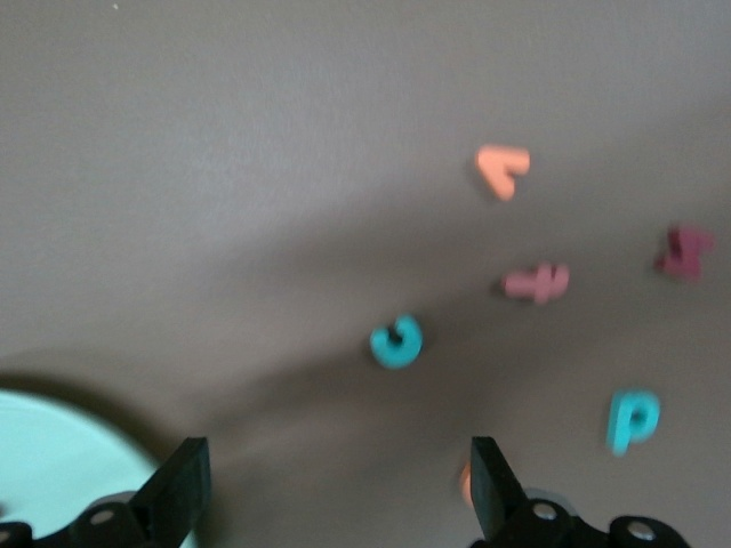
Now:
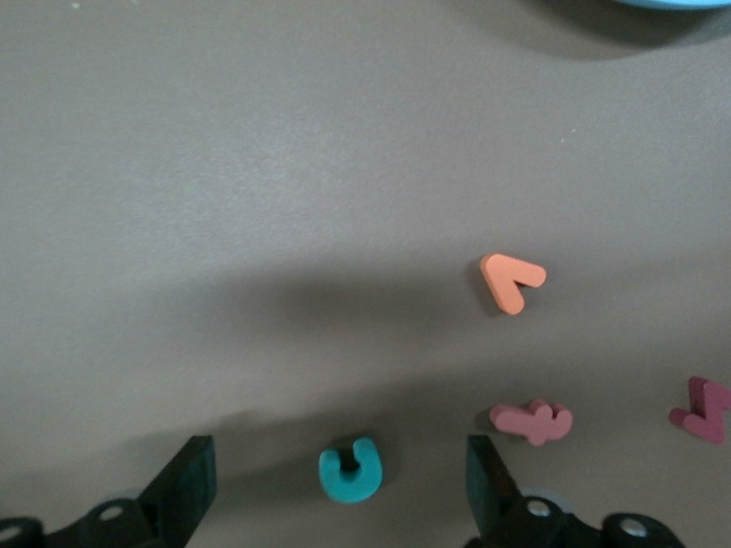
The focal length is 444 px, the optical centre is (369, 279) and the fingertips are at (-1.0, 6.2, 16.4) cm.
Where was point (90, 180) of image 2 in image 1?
[156, 147]
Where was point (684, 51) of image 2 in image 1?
out of view
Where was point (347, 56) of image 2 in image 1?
[336, 4]
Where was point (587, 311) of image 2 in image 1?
[570, 186]
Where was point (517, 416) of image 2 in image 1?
[523, 278]
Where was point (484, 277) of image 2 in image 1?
[479, 172]
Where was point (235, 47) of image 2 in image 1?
[243, 14]
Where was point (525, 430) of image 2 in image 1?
[531, 291]
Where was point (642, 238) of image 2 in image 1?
[611, 116]
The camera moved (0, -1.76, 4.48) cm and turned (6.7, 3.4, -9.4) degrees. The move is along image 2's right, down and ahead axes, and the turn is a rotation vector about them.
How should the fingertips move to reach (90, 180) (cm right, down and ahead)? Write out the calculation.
Same point in image 1: (156, 147)
Lens distortion: small
Corrected for the turn = (156, 147) rotated by (-6.7, -3.4, 9.4) degrees = (151, 164)
Shift in x = 151 - 90 = 61 px
Pixels from centre = 151 - 369 = -218 px
Depth = (focal length * move right - pixels from centre * move ahead) / shift = (444 * 0 - (-218) * 4.48) / 61 = (0 - (-976.64)) / 61 = 976.64 / 61 = 16.0 cm
Right of the camera = (x - centre x) * depth / focal length = (90 - 369) * 16.0 / 444 = -10.1 cm
Down from the camera = (y - centre y) * depth / focal length = (180 - 279) * 16.0 / 444 = -3.6 cm
From the fingertips = (right, down, depth) - fingertips = (-10.1, -3.6, 16.0) - (-1.0, 6.2, 16.4) = (-9.1, -9.8, -0.4) cm
Between the fingers? no
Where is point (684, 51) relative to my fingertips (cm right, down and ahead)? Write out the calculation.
Same point in image 1: out of view, so can't triangulate
Estimated depth ≈ 18.5 cm
Right of the camera ≈ 13.3 cm
Down from the camera ≈ -9.6 cm
From the fingertips = (right, down, depth) - fingertips = (13.3, -9.6, 18.5) - (-1.0, 6.2, 16.4) = (14.3, -15.8, 2.1) cm
Between the fingers? no
